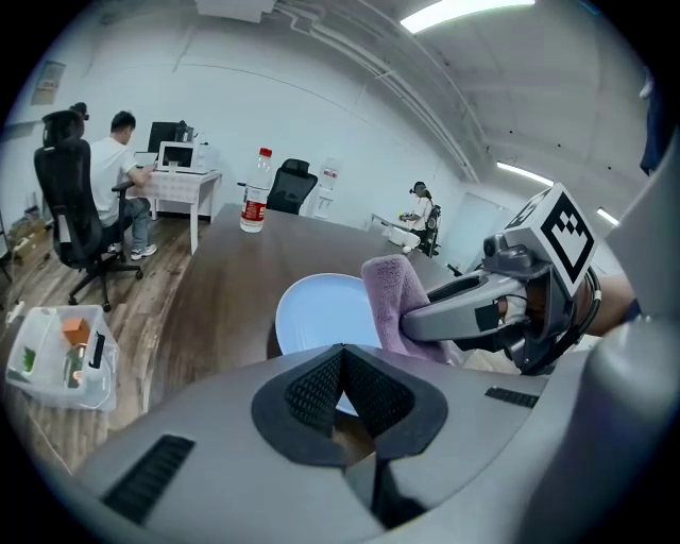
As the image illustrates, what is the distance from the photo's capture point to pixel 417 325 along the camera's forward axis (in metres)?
0.115

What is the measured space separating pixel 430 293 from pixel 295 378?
0.155 metres

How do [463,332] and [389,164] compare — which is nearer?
[463,332]

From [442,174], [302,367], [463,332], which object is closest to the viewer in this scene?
[302,367]

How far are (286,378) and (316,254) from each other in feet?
1.310

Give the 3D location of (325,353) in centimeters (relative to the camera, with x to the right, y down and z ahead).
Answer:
(-1.0, 5.3, 9.4)

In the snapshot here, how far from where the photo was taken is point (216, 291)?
21.0 centimetres

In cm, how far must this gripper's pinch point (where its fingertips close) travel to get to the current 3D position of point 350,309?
18.4

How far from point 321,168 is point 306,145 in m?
0.445

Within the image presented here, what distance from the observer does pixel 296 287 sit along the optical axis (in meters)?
0.244

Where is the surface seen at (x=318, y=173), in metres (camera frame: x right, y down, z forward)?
(-0.377, -1.568, 2.422)

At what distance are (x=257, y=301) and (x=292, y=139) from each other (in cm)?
276.2

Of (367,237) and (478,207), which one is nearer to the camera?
(367,237)

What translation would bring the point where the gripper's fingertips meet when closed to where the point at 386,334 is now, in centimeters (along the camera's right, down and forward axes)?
(2.7, -0.2, 0.7)

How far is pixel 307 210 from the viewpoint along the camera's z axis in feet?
8.585

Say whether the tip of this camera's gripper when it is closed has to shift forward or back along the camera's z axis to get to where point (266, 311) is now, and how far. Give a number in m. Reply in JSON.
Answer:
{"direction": "forward", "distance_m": 0.111}

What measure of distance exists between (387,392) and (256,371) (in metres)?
0.062

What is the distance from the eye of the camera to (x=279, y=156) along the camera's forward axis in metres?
2.070

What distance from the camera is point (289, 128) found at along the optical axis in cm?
190.3

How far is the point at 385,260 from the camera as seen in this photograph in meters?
0.125

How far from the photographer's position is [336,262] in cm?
44.4

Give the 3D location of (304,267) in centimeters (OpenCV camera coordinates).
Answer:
(-8.5, -0.3, 36.6)

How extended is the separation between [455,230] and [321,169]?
450.9 centimetres

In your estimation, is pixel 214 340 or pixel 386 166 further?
pixel 386 166

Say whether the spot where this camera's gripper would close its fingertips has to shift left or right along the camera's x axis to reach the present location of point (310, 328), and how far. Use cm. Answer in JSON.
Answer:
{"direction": "left", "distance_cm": 5.1}

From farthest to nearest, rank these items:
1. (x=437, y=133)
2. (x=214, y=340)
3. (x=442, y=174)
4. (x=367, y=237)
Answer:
1. (x=442, y=174)
2. (x=437, y=133)
3. (x=367, y=237)
4. (x=214, y=340)

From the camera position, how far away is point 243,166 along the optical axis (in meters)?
1.911
